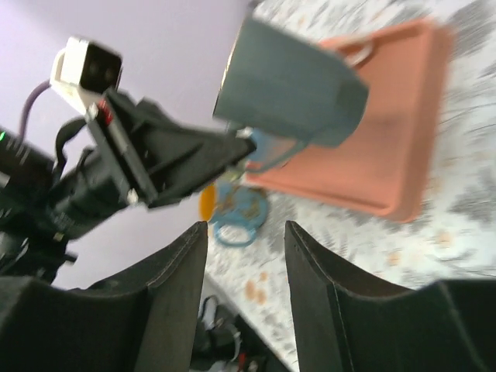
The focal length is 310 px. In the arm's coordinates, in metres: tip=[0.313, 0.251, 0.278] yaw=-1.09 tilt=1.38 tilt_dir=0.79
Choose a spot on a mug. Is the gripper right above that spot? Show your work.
Mug: pixel (287, 85)
Where the gripper would land: (485, 260)
Error right in the image ≈ -0.007 m
Error up in the image ≈ 0.105 m
Image right, in the arm's axes = (cos(yaw), sin(yaw)) = (cos(-1.09), sin(-1.09)) = (0.462, -0.887)
Image up, in the arm's axes = (-sin(yaw), cos(yaw)) = (0.887, 0.462)
Move = error right * image right + error up * image up = -0.007 * (0.462, -0.887) + 0.105 * (0.887, 0.462) = (0.090, 0.055) m
Target = tip + move = (0.313, 0.251) + (0.090, 0.055) = (0.403, 0.306) m
Length of the move = sqrt(0.090^2 + 0.055^2) = 0.105 m
Lined up (within 0.02 m)? 0.105 >= 0.02, so no
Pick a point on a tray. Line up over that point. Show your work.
Tray: pixel (387, 139)
Where the gripper would land: (485, 260)
Error right in the image ≈ -0.063 m
Error up in the image ≈ 0.150 m
Image right, in the arm's axes = (cos(yaw), sin(yaw)) = (cos(-1.09), sin(-1.09)) = (0.462, -0.887)
Image up, in the arm's axes = (-sin(yaw), cos(yaw)) = (0.887, 0.462)
Move = error right * image right + error up * image up = -0.063 * (0.462, -0.887) + 0.150 * (0.887, 0.462) = (0.104, 0.125) m
Target = tip + move = (0.313, 0.251) + (0.104, 0.125) = (0.417, 0.376) m
Length of the move = sqrt(0.104^2 + 0.125^2) = 0.163 m
Lined up before the move (within 0.02 m)? 0.163 >= 0.02, so no
